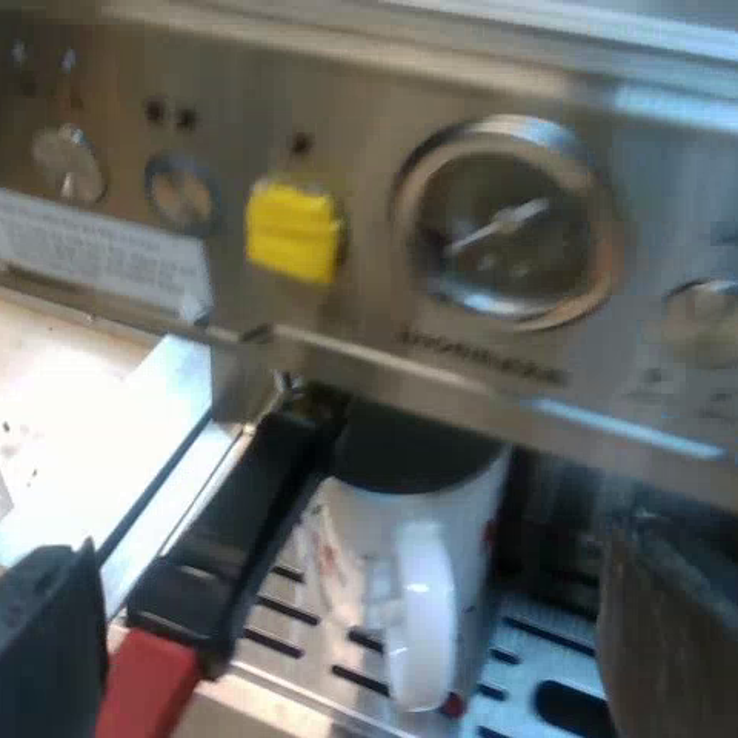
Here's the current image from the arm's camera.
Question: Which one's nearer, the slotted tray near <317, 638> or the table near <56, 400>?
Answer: slotted tray

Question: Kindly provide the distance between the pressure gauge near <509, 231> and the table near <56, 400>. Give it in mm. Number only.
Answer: 416

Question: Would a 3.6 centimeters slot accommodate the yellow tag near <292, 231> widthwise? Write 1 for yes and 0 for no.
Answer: 1

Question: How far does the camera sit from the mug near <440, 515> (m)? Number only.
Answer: 0.314

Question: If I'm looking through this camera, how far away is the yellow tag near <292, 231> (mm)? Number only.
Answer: 201

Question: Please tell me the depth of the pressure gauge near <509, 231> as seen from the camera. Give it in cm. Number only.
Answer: 18.7

